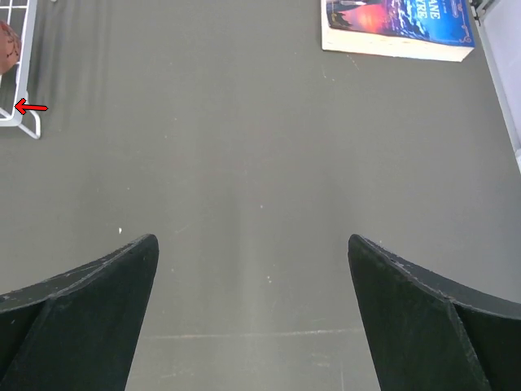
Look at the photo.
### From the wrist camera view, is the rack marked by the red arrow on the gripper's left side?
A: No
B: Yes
B

